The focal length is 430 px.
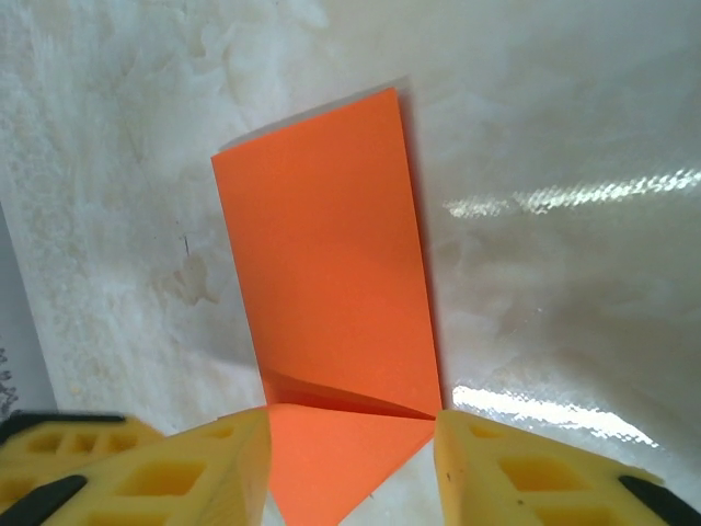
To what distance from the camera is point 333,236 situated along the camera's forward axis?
0.476 feet

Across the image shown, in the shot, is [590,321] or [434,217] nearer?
[590,321]

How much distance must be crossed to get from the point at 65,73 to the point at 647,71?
339 mm

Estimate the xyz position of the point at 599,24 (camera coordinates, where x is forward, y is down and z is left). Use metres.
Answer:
(0.083, -0.048, -0.049)

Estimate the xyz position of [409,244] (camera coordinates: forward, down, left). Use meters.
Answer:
(0.125, -0.007, -0.017)

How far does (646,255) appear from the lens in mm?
86

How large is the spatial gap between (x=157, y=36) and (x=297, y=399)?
17.6cm

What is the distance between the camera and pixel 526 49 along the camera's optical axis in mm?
93

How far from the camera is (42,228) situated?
42.8 cm

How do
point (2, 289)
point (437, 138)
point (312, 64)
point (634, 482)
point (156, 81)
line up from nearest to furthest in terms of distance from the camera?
point (634, 482) → point (437, 138) → point (312, 64) → point (156, 81) → point (2, 289)

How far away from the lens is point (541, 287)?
0.102 metres

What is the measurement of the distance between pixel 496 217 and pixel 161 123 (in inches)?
6.93

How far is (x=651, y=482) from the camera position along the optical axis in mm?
62

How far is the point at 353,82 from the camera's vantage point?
12.7 centimetres

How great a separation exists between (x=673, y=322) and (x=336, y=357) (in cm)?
10.2

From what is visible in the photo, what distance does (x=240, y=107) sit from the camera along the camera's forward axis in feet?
0.543

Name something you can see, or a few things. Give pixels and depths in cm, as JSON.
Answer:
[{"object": "orange sheet", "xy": [328, 273], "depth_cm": 15.1}]

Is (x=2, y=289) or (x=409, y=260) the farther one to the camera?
(x=2, y=289)
